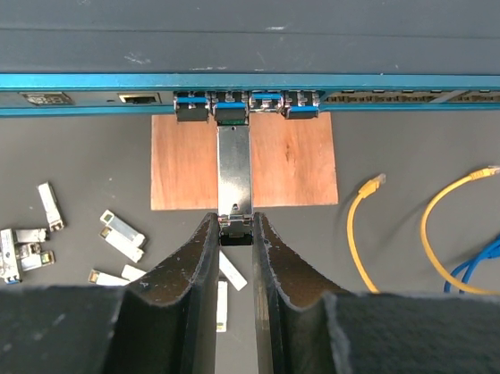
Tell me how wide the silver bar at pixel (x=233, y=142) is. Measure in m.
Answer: 0.012 meters
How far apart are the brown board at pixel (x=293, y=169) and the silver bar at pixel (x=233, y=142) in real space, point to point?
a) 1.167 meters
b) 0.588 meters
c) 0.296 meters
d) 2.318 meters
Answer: c
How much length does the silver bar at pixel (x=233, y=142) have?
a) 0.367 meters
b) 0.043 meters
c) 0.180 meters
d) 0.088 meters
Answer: b
